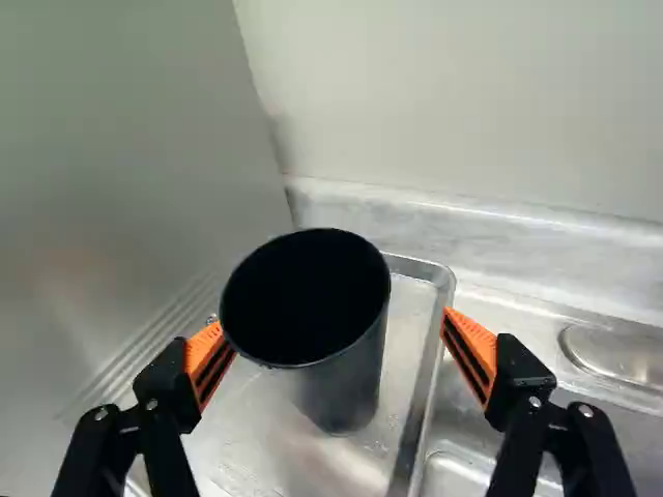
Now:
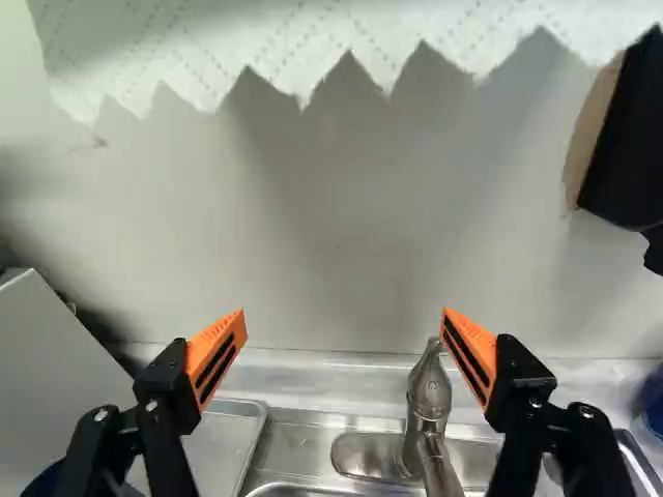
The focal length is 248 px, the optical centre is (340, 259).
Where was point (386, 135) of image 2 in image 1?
out of view
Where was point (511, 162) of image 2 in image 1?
out of view
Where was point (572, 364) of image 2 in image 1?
out of view
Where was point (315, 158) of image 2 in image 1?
out of view
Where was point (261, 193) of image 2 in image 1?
out of view
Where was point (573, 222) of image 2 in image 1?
out of view
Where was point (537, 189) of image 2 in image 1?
out of view
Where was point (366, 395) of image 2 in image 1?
[610, 286]
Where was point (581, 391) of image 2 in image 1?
out of view
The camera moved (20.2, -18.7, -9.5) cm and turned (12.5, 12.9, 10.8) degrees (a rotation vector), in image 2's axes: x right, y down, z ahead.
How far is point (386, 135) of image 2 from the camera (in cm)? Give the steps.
Same point in image 1: out of view, so can't triangulate
Depth ≈ 23.5 cm
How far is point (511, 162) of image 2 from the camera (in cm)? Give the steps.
Same point in image 1: out of view, so can't triangulate
Depth ≈ 23.4 cm
